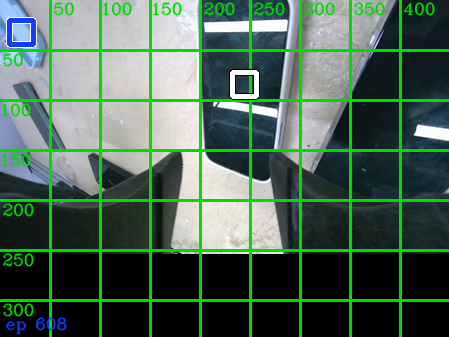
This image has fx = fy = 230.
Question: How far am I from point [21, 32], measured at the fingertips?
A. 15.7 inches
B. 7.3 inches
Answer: A

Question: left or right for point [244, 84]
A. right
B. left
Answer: A

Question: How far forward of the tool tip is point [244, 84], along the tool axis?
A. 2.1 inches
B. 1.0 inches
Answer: A

